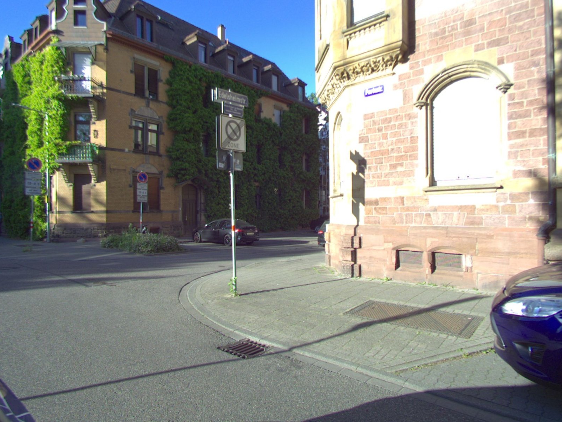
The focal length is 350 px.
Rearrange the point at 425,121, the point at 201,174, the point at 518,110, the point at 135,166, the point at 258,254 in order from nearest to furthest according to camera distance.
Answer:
the point at 518,110
the point at 425,121
the point at 258,254
the point at 135,166
the point at 201,174

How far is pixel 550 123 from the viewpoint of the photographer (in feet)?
18.8

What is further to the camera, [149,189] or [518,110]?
[149,189]

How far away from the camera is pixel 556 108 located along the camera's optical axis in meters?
5.63

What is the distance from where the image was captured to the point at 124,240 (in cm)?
1669

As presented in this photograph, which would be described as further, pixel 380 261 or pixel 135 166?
pixel 135 166

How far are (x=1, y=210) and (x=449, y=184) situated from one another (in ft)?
106

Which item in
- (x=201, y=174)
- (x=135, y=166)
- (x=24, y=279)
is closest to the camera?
(x=24, y=279)

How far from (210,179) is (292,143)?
946 centimetres

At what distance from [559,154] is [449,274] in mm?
2586

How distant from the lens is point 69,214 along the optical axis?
19278 mm

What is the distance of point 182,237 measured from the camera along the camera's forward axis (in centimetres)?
2298

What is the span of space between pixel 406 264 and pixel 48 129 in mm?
20250

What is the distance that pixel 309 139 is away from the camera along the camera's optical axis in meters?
32.9

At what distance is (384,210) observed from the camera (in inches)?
294

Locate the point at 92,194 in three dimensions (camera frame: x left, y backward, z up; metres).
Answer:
(10.59, -19.42, 0.92)

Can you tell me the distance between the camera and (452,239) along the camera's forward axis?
21.5ft

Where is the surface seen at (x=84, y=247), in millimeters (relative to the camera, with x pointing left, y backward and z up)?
(10192, -17890, -1817)

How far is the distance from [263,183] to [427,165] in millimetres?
22486

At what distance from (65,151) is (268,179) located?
1526cm

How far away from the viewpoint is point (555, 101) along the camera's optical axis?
558 centimetres

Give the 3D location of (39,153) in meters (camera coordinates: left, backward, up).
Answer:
(13.77, -19.64, 3.19)
